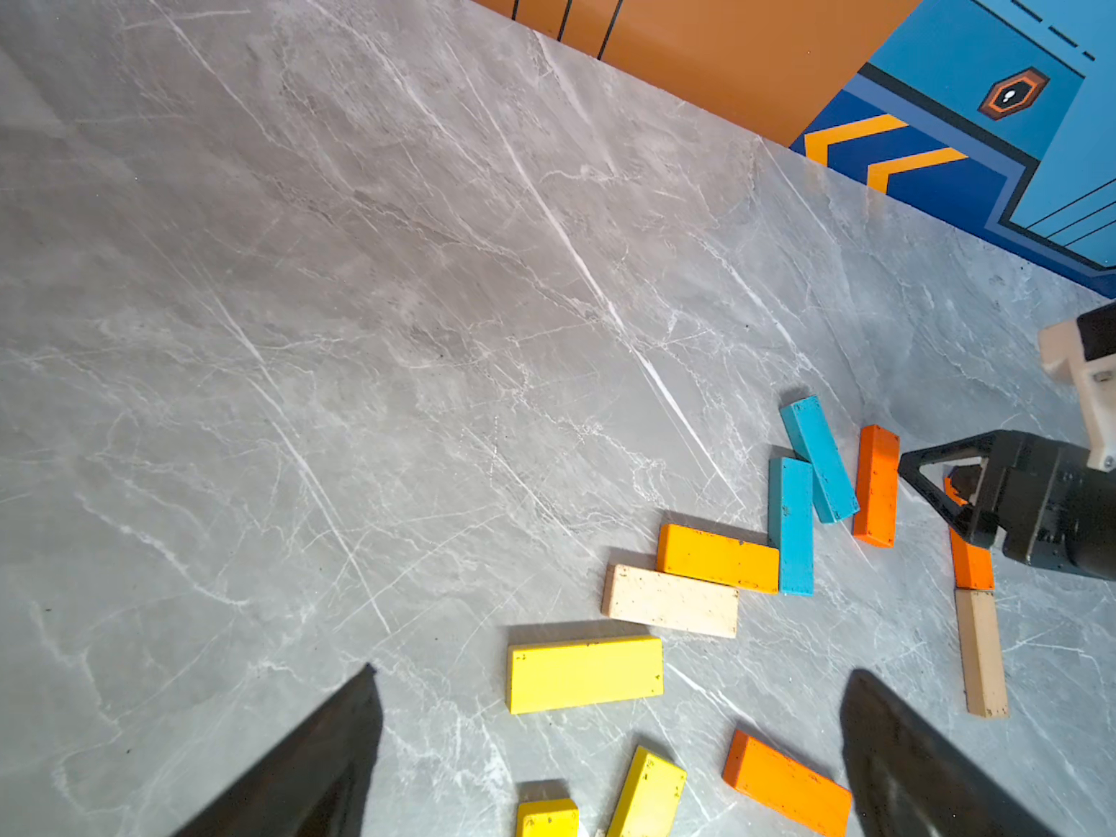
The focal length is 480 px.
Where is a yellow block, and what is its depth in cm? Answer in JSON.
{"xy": [609, 670], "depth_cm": 27.0}
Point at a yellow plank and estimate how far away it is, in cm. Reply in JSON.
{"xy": [705, 555], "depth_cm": 31.0}
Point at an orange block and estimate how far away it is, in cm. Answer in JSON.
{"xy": [762, 771], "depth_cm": 29.3}
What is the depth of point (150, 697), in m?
0.209
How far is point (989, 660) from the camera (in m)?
0.386
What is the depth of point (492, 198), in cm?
32.5
